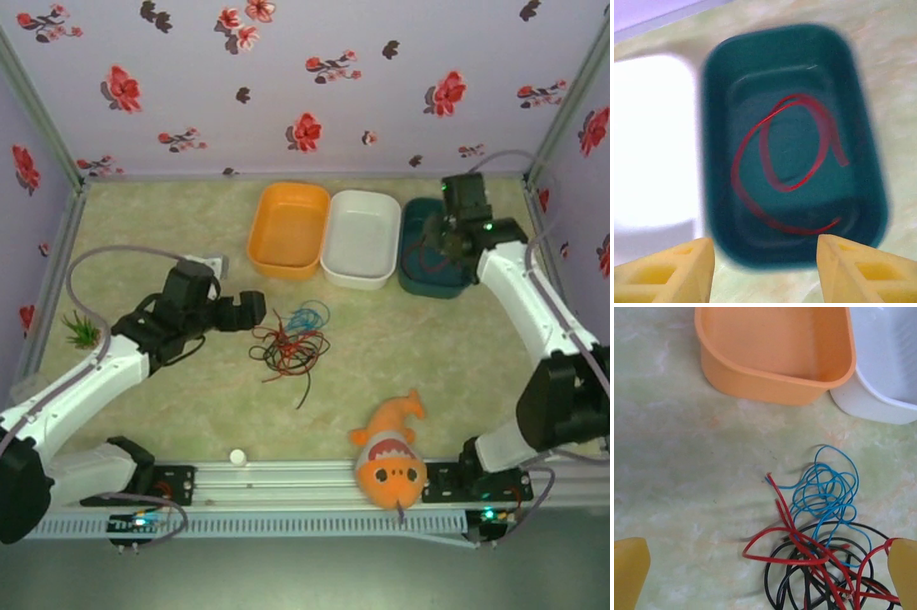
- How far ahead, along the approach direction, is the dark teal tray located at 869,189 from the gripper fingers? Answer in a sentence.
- Measured along the approach axis, the fingertips are short of the dark teal tray located at 869,189 by 13.1 cm.
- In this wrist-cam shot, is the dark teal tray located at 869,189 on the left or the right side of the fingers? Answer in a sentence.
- The dark teal tray located at 869,189 is positioned to the gripper's right.
